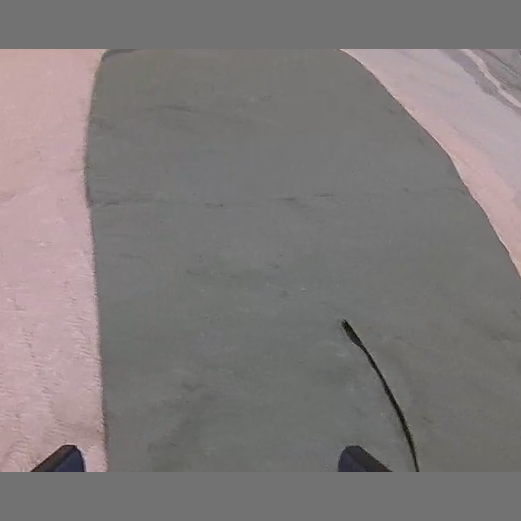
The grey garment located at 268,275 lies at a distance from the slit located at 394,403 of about 14.3 cm.
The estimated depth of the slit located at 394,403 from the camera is 38.0 cm.
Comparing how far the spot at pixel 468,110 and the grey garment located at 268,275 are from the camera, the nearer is the grey garment located at 268,275.
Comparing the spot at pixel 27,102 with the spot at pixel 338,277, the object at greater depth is the spot at pixel 27,102.
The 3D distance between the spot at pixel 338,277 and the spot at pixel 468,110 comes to 45.5 cm.
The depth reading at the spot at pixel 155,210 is 45.9 cm.
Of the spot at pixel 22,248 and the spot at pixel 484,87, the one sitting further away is the spot at pixel 484,87.
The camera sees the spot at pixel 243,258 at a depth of 44.0 cm.
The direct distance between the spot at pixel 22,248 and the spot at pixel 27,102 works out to 22.7 cm.
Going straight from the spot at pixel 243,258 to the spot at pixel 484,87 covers 61.9 cm.
